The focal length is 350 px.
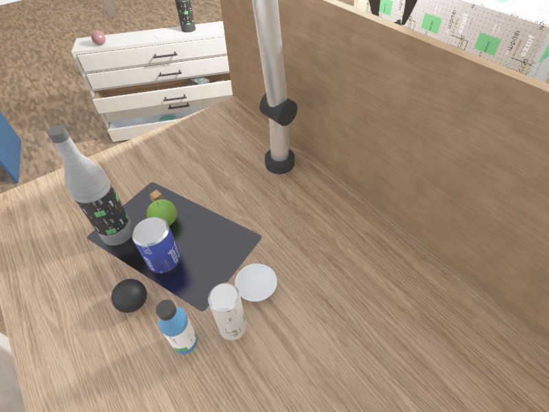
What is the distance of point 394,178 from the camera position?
2.536ft

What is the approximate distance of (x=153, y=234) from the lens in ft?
2.307

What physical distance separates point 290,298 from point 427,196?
35.0 centimetres

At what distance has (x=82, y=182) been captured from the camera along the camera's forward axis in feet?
2.225

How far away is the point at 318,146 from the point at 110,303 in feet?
2.058

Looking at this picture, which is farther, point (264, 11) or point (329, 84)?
point (329, 84)

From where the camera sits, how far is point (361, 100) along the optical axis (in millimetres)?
741

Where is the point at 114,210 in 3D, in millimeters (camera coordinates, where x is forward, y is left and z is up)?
(762, 346, -10)

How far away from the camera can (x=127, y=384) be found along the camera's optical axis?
62.4 cm

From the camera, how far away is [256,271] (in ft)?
2.489

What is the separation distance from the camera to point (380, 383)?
0.612 meters

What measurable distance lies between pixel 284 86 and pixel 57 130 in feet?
1.505

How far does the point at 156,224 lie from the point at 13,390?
0.895 metres

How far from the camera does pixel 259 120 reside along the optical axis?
113.2 cm

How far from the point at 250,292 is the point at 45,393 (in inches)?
15.68

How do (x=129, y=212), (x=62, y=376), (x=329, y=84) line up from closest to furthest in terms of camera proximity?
(x=62, y=376), (x=329, y=84), (x=129, y=212)

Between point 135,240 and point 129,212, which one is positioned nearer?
point 135,240

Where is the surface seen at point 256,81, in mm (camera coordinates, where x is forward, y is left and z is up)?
(1060, 55, 375)

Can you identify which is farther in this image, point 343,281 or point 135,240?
point 343,281

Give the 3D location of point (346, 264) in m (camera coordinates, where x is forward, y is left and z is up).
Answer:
(0.771, -0.157, -0.129)

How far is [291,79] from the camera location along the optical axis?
90.7 cm

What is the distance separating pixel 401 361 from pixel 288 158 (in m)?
0.551

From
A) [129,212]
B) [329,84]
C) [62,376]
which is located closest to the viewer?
[62,376]
